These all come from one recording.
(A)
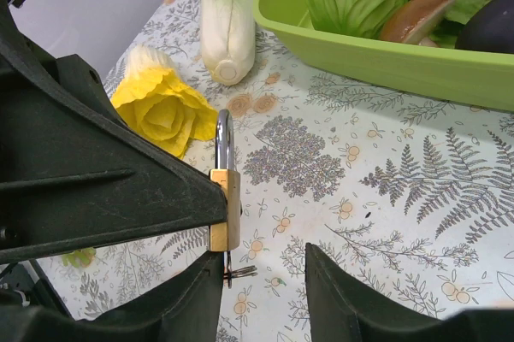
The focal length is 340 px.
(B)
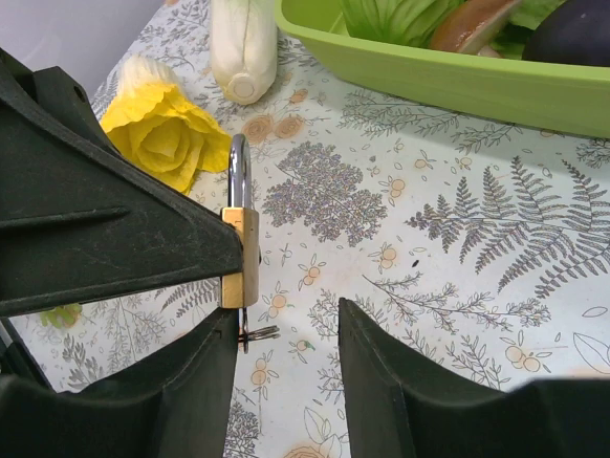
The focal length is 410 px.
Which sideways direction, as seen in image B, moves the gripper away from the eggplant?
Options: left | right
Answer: left
